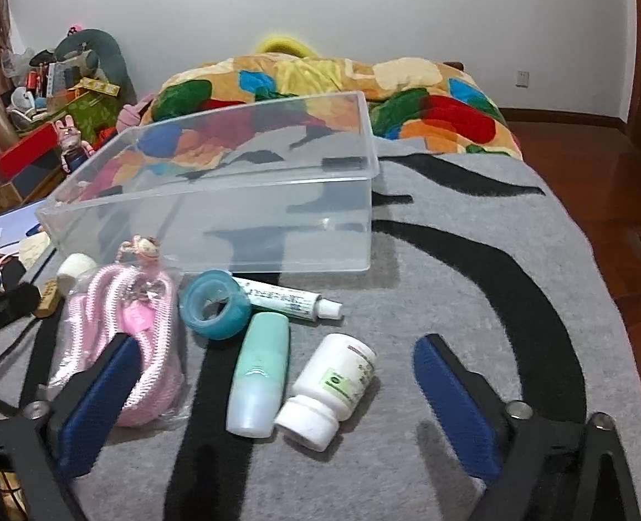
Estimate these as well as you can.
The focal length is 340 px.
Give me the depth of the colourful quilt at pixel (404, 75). 730 mm
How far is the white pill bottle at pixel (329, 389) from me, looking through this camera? 133 mm
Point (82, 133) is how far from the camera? 1298 mm
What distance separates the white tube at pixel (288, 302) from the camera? 191 mm
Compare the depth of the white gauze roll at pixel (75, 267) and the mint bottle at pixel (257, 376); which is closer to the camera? The mint bottle
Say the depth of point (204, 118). 303 mm
